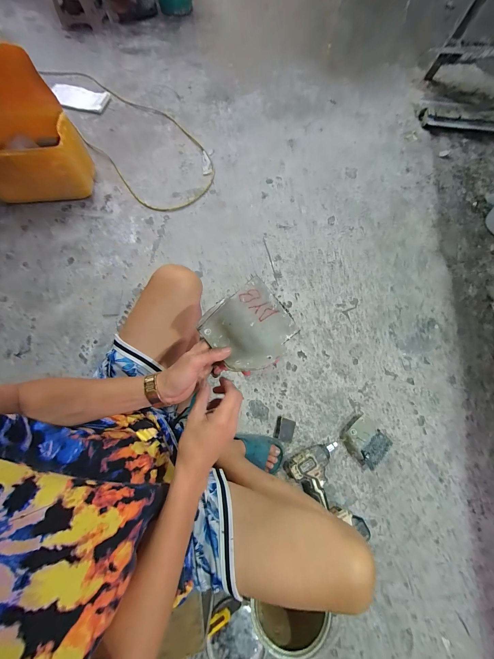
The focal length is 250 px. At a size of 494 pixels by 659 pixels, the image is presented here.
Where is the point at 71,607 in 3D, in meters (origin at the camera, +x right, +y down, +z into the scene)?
(-0.139, 0.220, 0.198)

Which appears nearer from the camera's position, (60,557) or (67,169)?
(60,557)

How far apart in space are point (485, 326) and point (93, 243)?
1618 mm

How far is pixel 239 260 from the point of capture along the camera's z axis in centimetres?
107.9

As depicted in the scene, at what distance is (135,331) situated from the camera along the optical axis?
0.494 metres

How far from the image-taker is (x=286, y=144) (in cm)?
136.9

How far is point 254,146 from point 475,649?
2.001 m

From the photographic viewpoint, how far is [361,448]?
76.0cm

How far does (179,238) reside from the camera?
1.098 m

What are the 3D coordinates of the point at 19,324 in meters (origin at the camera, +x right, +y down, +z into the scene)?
(-0.861, -0.019, 0.951)

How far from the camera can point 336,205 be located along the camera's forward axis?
3.938 ft

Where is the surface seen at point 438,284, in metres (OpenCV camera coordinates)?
(0.792, -0.185, 1.036)

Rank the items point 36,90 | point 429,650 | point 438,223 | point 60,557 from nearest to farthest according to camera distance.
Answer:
point 60,557, point 429,650, point 36,90, point 438,223

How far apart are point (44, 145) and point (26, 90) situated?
20.3cm

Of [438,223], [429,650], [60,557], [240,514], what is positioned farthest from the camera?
[438,223]

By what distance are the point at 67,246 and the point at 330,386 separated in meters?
1.202

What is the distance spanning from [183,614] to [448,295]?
50.41 inches

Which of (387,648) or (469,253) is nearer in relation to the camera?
(387,648)

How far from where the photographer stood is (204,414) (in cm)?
36.3

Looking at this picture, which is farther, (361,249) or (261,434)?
(361,249)

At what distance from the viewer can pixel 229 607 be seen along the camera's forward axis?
2.093 feet

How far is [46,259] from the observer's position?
3.439 feet

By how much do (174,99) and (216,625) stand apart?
2.351m
